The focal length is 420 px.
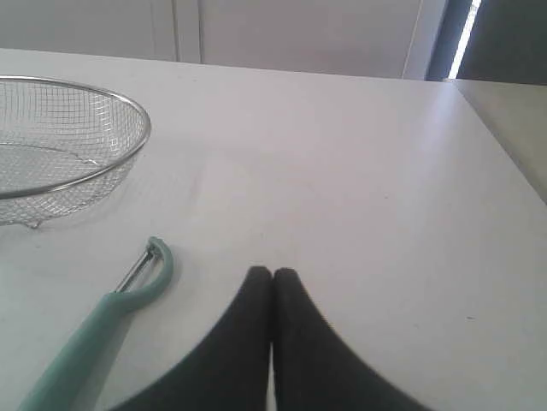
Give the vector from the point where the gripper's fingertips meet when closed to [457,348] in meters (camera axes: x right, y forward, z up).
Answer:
(0.125, 0.166, -0.077)

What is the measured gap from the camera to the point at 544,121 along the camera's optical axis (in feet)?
1.942

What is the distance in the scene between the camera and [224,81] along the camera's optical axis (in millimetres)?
665

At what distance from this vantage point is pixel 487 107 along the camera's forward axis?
624 millimetres

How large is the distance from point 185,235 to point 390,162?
0.814 ft

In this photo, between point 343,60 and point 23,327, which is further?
point 343,60

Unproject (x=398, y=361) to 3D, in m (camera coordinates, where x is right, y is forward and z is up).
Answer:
(0.082, 0.276, -0.114)

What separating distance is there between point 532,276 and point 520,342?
2.88 inches

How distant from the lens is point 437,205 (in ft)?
1.366

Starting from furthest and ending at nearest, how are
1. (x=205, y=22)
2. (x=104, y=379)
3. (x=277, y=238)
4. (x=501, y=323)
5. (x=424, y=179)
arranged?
(x=205, y=22) → (x=424, y=179) → (x=277, y=238) → (x=501, y=323) → (x=104, y=379)

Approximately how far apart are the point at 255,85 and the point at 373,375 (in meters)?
0.622

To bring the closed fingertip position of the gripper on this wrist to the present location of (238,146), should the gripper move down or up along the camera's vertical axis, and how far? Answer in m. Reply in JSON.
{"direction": "up", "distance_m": 0.079}

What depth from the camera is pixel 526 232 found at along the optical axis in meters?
0.386

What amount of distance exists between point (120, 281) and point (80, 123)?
22.6cm

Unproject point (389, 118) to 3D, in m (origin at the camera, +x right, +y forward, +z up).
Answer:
(0.159, 0.574, 0.092)

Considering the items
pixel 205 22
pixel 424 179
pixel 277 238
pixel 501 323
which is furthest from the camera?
pixel 205 22

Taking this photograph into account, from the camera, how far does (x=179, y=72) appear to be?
0.687 metres

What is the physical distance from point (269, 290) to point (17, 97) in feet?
1.527

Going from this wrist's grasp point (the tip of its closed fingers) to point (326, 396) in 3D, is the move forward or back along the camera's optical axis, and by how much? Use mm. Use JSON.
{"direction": "back", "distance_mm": 59}

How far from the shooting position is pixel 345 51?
98.3cm

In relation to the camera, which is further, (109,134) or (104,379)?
(109,134)

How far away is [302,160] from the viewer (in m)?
0.478

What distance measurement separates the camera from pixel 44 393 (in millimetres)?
232

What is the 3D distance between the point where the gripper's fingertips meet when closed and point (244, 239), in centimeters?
24.9

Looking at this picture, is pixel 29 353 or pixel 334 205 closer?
pixel 29 353

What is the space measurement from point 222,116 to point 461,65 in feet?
2.007

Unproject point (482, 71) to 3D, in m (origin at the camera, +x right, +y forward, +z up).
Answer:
(0.435, 0.880, 0.237)
